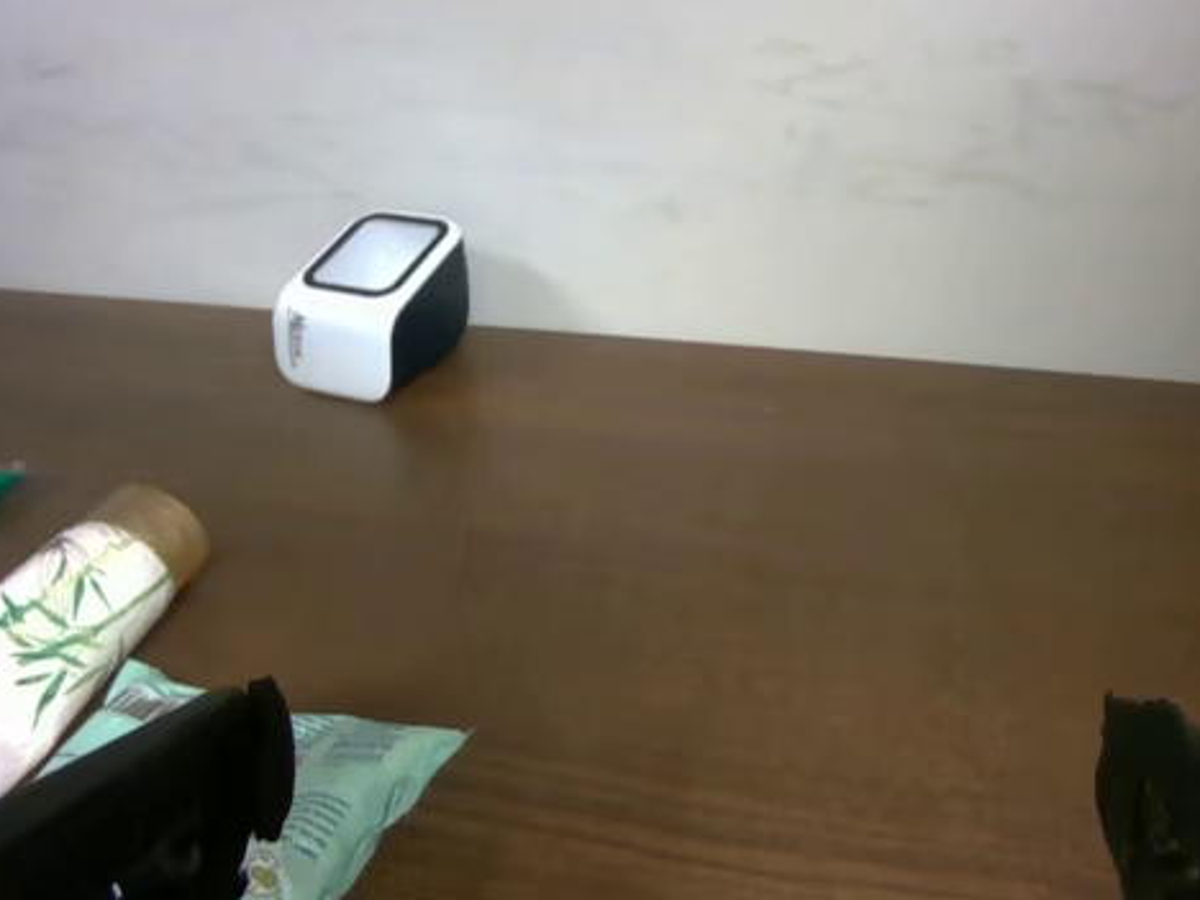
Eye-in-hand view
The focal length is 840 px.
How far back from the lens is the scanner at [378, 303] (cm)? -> Roughly 51.6 centimeters.
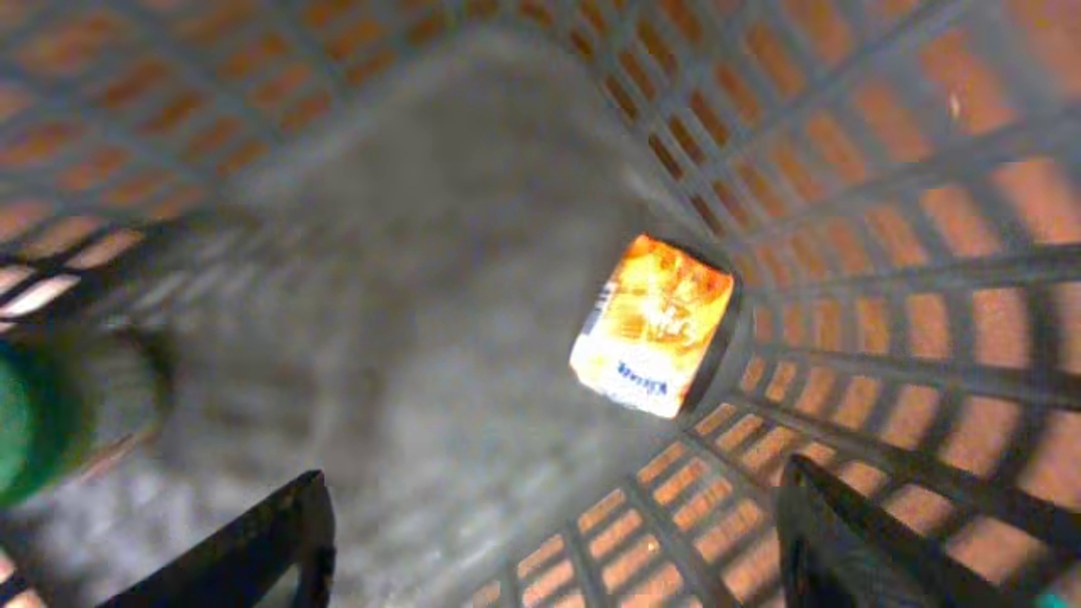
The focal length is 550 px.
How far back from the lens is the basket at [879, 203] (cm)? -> Roughly 17.0 centimeters.
